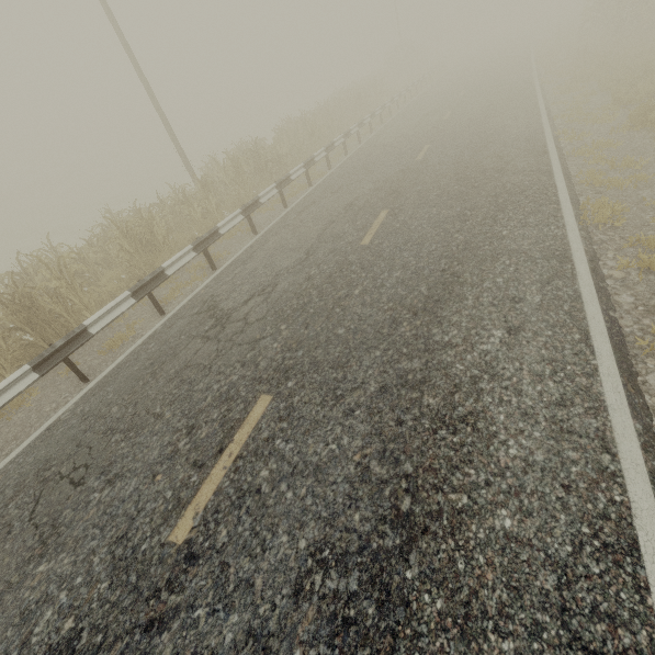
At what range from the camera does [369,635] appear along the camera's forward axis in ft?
8.00

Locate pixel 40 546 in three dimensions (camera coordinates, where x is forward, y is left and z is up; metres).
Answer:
(3.66, 2.95, -2.25)

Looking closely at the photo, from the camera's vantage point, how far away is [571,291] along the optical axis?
469cm

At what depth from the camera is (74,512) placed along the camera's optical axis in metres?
3.88

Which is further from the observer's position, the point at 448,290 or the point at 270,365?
the point at 448,290

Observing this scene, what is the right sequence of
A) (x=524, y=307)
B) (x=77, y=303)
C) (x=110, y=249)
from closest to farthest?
(x=524, y=307) < (x=77, y=303) < (x=110, y=249)

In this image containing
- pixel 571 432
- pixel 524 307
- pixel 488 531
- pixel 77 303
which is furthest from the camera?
pixel 77 303

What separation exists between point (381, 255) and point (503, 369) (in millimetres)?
3462

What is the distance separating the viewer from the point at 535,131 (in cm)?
1068

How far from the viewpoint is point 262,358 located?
5132 mm

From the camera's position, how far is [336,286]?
20.3 feet

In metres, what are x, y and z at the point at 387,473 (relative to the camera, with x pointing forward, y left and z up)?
(3.29, -0.56, -1.35)

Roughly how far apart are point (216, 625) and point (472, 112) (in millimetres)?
18125

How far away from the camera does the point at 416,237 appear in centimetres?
691

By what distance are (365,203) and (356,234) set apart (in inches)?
75.9

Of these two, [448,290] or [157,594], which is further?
[448,290]

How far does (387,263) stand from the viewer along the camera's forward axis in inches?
251

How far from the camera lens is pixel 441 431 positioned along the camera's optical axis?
11.5 feet

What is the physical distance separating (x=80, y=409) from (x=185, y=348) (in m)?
1.78

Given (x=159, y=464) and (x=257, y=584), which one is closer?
(x=257, y=584)

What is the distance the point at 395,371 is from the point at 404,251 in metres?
3.09

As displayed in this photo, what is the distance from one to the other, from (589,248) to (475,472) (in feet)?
14.4

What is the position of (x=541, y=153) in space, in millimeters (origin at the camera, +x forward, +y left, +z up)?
(9063, -5584, 4564)
